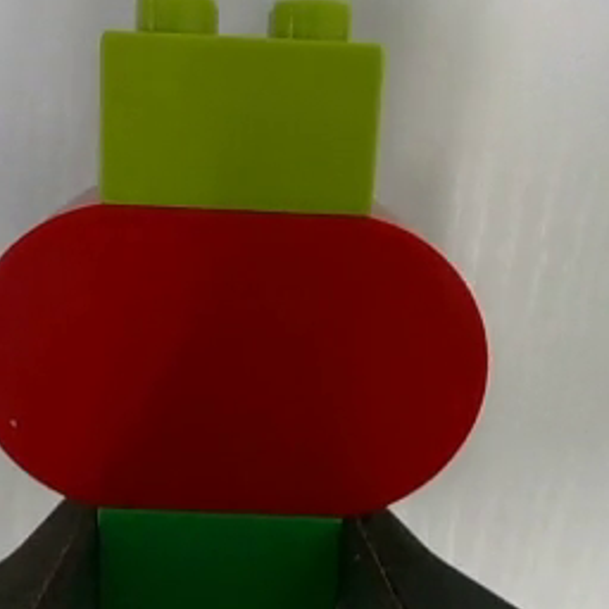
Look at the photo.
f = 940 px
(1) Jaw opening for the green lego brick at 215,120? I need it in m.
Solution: 0.019 meters.
